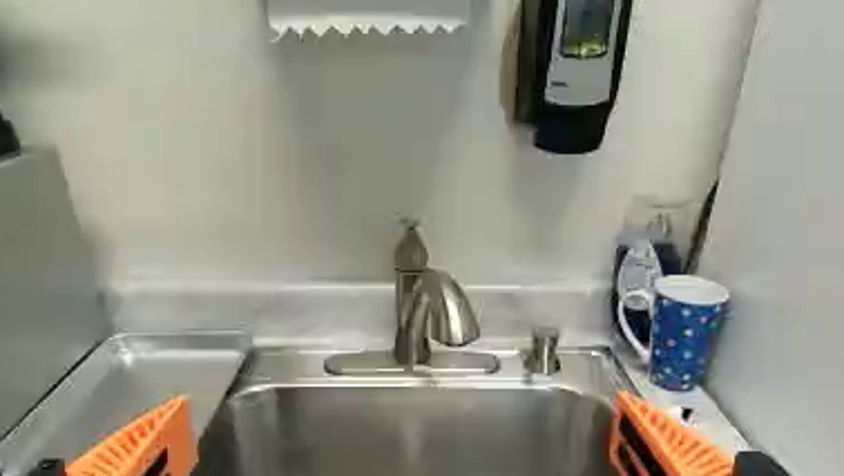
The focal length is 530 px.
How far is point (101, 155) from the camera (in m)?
0.785
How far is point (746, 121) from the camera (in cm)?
67.1
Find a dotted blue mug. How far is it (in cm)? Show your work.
Position in the image: (686, 305)
Edges: (617, 310), (714, 344)
Size in pixels = sqrt((714 - 617)^2 + (344 - 310)^2) = 103 px
True size: about 13.6 cm
Distance = focal length * true size / size in pixels = 530 * 13.6 / 103 = 70.0 cm
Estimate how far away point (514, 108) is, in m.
0.745
